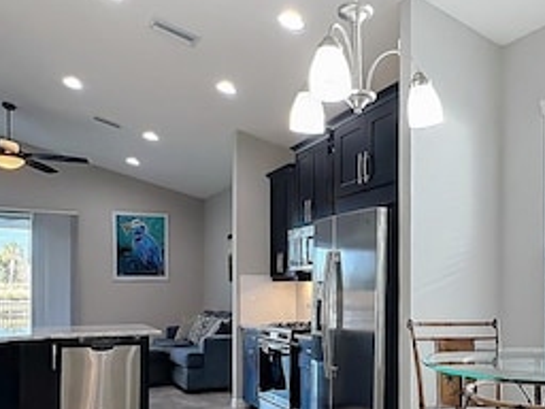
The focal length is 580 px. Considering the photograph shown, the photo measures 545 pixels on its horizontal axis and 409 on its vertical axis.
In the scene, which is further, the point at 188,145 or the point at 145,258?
the point at 145,258

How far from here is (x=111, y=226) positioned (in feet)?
31.2

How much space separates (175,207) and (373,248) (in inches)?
265

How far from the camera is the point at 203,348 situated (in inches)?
304

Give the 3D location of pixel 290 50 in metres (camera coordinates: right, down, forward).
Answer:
(0.19, -1.08, 4.53)

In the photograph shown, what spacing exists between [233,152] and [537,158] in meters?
4.25

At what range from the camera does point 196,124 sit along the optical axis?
6.70 metres

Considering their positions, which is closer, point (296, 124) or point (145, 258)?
point (296, 124)

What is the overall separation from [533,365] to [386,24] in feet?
8.46

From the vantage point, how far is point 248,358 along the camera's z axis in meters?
6.54

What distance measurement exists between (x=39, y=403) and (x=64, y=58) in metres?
2.96

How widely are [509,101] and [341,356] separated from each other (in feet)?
6.50

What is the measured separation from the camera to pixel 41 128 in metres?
8.47

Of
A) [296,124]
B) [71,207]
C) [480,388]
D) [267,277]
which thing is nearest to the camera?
[296,124]

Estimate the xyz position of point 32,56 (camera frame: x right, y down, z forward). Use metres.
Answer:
(-1.98, -1.21, 5.91)

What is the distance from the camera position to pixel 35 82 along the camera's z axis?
260 inches

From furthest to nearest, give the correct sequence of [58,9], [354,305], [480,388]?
[58,9] → [354,305] → [480,388]

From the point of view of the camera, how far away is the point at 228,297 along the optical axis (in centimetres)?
913

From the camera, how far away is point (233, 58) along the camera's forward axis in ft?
16.1

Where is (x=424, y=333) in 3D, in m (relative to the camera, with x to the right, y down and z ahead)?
(0.91, 0.76, 3.28)

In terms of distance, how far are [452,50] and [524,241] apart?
125 centimetres

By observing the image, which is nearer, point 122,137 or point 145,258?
point 122,137

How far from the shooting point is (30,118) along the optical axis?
26.6 feet
